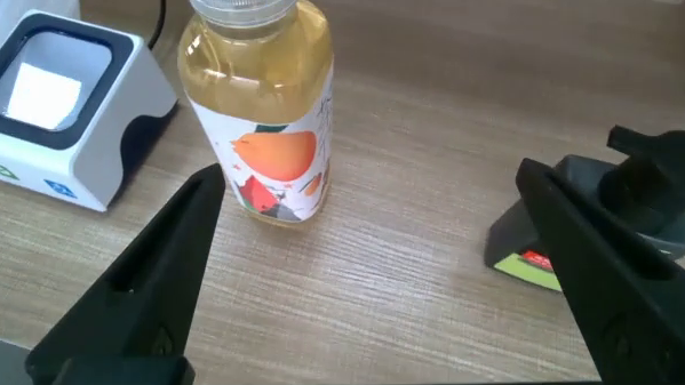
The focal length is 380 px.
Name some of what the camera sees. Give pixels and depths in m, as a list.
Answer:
- scanner (55, 109): 0.223 m

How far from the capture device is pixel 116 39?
242 millimetres

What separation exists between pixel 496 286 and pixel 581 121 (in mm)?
174

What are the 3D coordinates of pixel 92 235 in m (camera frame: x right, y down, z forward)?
(-0.172, 0.030, 0.252)

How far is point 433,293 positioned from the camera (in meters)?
0.24

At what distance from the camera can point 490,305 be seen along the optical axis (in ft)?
0.80

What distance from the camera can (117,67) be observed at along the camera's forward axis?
23.5 centimetres

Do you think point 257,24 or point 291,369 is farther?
point 291,369

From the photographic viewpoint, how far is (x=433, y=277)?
0.818 feet

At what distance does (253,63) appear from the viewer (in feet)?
0.46

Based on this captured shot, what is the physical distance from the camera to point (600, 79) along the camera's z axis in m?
0.34

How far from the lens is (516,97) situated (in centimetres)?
32.5

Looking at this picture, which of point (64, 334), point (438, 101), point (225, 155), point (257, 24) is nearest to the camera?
point (64, 334)

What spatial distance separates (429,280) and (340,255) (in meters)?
0.06

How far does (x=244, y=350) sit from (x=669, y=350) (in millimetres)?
209

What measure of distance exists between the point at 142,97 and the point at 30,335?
16.5cm

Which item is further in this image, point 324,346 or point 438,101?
point 438,101

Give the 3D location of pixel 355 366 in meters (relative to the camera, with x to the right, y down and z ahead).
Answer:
(0.008, 0.105, 0.223)
